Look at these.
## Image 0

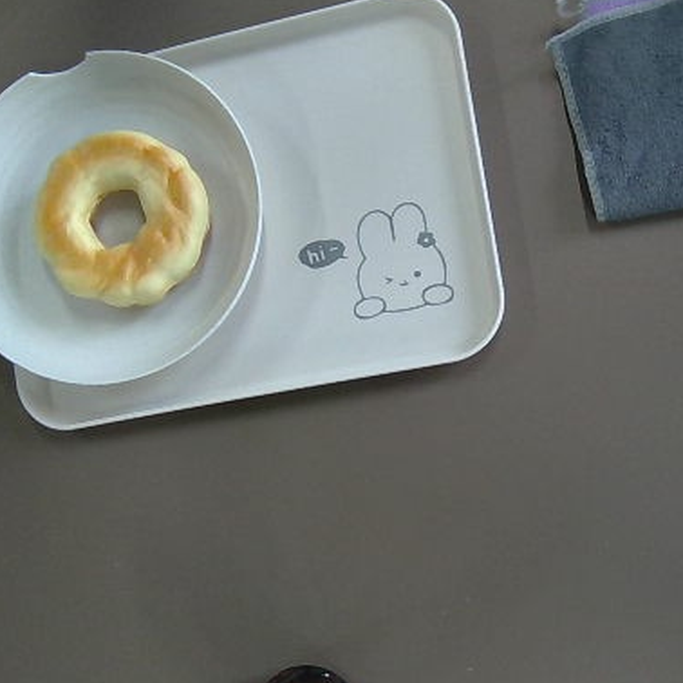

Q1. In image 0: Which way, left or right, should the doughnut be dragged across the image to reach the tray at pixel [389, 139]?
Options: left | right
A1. right

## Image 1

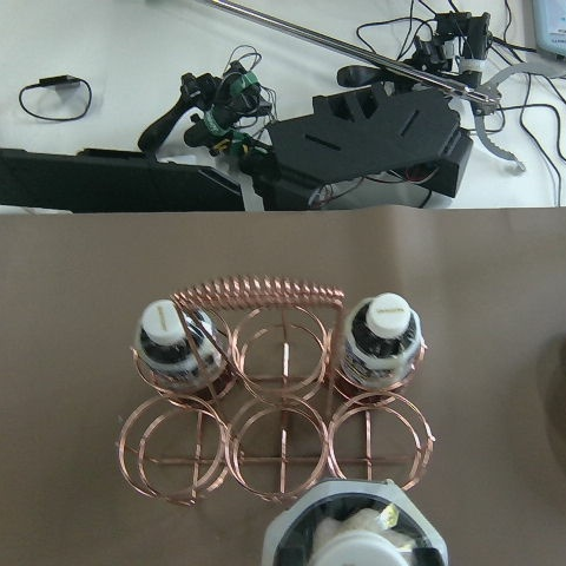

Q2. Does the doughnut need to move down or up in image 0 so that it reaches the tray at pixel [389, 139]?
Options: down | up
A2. up

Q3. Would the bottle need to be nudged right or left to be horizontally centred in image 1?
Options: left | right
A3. left

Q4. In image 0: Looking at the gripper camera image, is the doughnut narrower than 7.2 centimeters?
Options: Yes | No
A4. No

